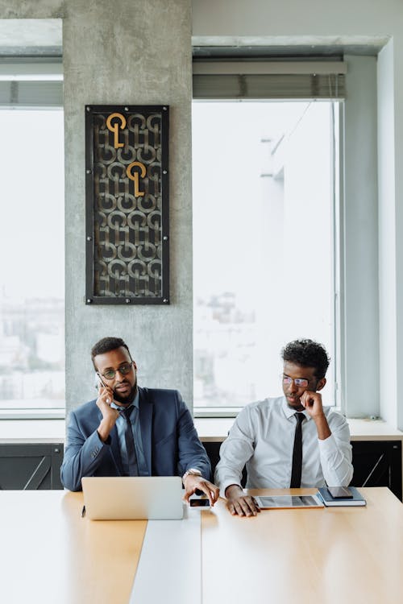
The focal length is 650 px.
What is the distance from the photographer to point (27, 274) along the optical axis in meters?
4.31

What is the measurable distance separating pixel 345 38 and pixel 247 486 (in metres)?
2.62

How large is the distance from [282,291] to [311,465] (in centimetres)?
286

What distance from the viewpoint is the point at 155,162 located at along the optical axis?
359 cm

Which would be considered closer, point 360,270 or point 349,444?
point 349,444

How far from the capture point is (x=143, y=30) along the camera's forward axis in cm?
355

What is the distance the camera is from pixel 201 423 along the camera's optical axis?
404 centimetres

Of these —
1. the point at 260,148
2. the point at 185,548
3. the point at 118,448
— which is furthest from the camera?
the point at 260,148

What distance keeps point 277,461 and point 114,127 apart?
198cm

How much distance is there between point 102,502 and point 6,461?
1.55m

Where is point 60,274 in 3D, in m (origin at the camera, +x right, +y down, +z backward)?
(-0.94, -0.19, -4.30)

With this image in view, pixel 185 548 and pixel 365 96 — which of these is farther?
pixel 365 96

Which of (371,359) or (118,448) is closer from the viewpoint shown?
(118,448)

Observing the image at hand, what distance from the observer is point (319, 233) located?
4.61 meters

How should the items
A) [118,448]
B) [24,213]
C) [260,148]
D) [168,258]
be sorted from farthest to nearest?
[260,148] > [24,213] > [168,258] > [118,448]

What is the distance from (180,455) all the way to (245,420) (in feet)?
1.15

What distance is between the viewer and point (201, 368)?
14.7 feet

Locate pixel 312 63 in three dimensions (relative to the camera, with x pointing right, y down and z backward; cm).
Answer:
(69, -149, -403)

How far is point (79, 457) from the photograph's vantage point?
2725mm

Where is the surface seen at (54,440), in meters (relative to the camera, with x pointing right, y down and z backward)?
(-0.83, 0.78, -3.64)

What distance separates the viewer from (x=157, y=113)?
3.55 meters

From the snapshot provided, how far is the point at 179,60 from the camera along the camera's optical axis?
11.6 feet

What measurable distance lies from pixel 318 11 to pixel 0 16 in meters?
1.81
